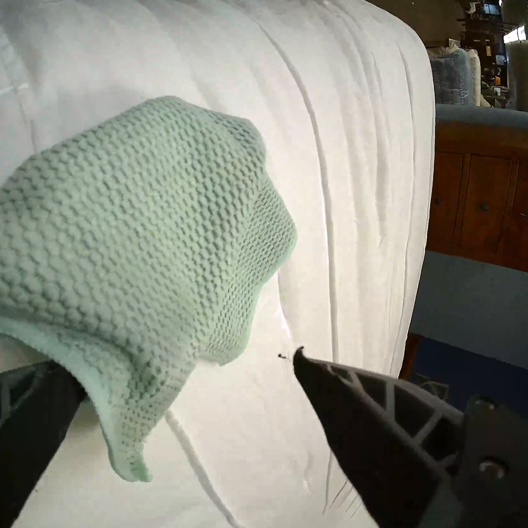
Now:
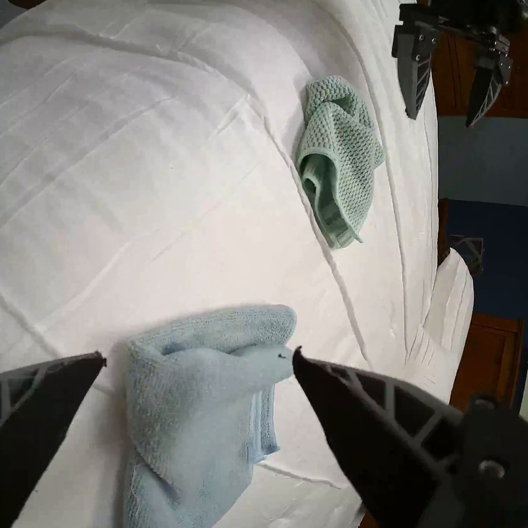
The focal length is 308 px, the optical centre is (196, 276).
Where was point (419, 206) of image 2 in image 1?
[375, 341]
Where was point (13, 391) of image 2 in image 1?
on the gripper
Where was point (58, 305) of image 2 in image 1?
out of view
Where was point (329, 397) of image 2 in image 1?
on the gripper
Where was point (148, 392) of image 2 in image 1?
out of view
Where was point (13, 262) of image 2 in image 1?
out of view
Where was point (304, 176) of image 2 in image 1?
hidden
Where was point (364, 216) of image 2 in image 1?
[230, 348]
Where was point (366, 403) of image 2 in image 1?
on the gripper
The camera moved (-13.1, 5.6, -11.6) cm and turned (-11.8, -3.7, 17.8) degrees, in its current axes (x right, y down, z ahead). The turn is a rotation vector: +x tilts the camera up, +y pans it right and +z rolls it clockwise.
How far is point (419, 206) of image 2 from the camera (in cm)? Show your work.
Match in image 1: (375, 341)
Lens distortion: too large to triangulate
Estimated depth ≈ 63.8 cm
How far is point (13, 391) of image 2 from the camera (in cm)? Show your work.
Match in image 1: it moves with the camera, so can't triangulate
Estimated depth ≈ 7.7 cm
